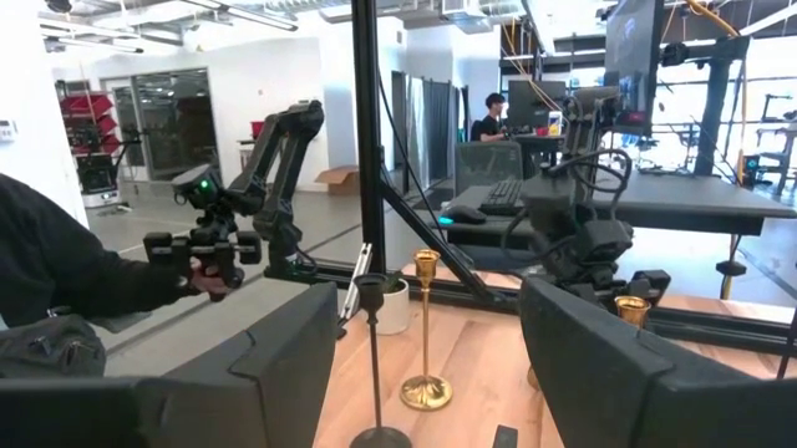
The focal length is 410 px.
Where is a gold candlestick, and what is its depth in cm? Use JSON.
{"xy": [427, 391], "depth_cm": 52.0}
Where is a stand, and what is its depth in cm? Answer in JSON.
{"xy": [366, 281], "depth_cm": 38.1}
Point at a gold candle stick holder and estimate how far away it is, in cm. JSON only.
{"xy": [631, 305], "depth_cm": 41.0}
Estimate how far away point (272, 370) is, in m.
0.061
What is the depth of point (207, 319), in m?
2.528
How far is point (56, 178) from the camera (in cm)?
247.5
